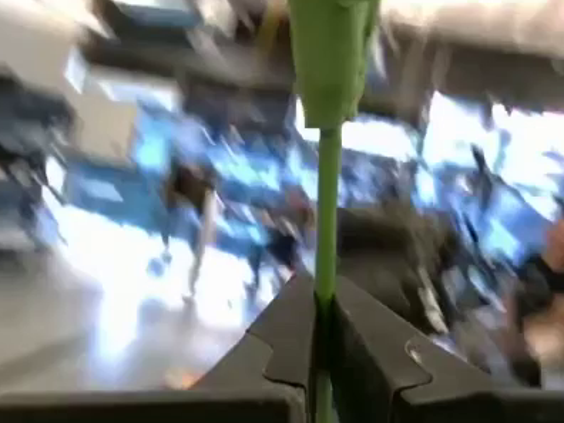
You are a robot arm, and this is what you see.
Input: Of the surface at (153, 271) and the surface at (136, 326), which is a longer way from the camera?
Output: the surface at (153, 271)
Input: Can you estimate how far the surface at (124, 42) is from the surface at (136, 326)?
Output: ~2.84 metres
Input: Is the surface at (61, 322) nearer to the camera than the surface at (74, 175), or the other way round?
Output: the surface at (61, 322)
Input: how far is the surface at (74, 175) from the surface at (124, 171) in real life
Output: ~0.51 metres
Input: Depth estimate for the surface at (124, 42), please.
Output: ~4.53 metres
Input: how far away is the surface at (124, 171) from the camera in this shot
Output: ~4.54 metres
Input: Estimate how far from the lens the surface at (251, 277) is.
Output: ~4.37 metres
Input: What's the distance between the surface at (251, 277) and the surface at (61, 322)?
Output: ~1.77 metres
